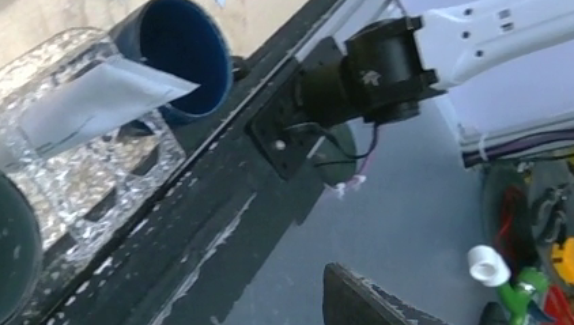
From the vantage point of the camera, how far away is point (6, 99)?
1.236 ft

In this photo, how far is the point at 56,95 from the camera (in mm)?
273

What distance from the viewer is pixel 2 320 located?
0.261 meters

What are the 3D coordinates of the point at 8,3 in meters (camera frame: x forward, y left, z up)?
(0.396, 0.200, 0.115)

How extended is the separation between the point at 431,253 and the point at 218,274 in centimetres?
36.7

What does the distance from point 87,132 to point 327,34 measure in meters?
0.460

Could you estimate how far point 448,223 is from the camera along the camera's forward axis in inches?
32.36

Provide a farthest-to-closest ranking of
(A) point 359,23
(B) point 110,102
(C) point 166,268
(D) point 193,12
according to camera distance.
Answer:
(A) point 359,23
(C) point 166,268
(D) point 193,12
(B) point 110,102

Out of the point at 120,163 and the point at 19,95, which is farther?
the point at 120,163

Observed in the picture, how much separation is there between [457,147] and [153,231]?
1.865 ft

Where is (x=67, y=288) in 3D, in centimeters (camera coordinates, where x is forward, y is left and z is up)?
(38.7, 15.3, -8.8)

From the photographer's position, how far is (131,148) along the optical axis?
44.8cm

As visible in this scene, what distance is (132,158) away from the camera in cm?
44.9

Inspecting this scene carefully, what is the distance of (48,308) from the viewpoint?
373mm

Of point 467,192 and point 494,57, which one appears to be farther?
point 467,192

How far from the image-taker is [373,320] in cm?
11.3

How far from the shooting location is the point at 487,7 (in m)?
0.502

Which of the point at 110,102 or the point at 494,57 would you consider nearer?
the point at 110,102

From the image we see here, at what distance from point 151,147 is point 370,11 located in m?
0.437

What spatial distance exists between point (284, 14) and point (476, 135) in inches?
15.36

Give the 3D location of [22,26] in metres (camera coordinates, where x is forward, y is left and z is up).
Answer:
(0.401, 0.192, 0.099)

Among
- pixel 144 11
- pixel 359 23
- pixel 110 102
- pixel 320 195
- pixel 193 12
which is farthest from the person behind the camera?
pixel 359 23

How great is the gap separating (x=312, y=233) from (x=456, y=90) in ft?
1.322
